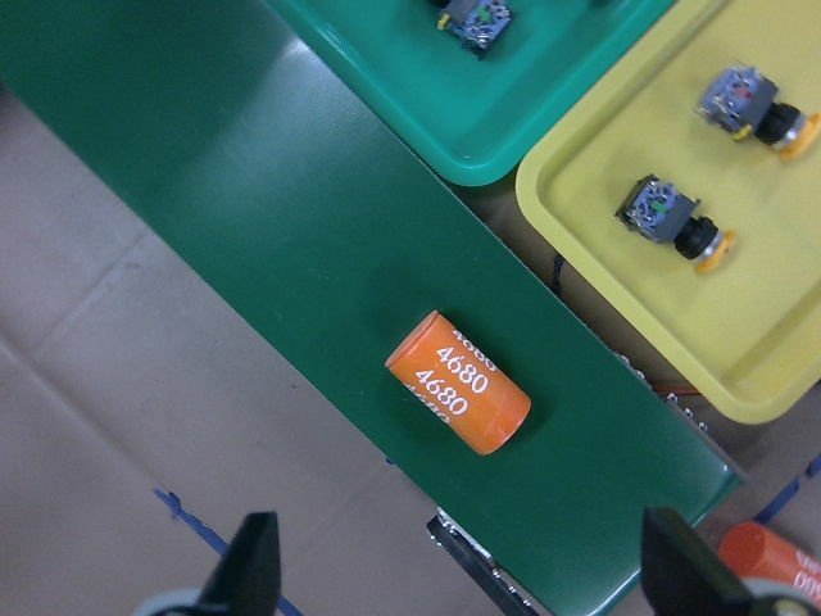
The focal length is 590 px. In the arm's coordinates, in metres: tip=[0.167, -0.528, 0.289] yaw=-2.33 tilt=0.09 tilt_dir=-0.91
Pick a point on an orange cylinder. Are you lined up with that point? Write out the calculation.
Orange cylinder: at (454, 379)
Going straight down, the gripper lands at: (431, 405)
Offset right in the picture ≈ 0.013 m
Offset up in the picture ≈ 0.017 m
Picture right, in the arm's axes = (cos(yaw), sin(yaw)) = (cos(-2.33), sin(-2.33)) = (-0.688, -0.725)
Picture up, in the arm's axes = (-sin(yaw), cos(yaw)) = (0.725, -0.688)
Move = offset right × picture right + offset up × picture up = 0.013 × (-0.688, -0.725) + 0.017 × (0.725, -0.688) = (0.003, -0.021) m
Goal = tip + move = (0.167, -0.528) + (0.003, -0.021) = (0.170, -0.549) m
Length of the move = √(0.003² + (-0.021)²) = 0.021 m
Lined up (within 0.02 m)? 0.021 ≥ 0.02, so no
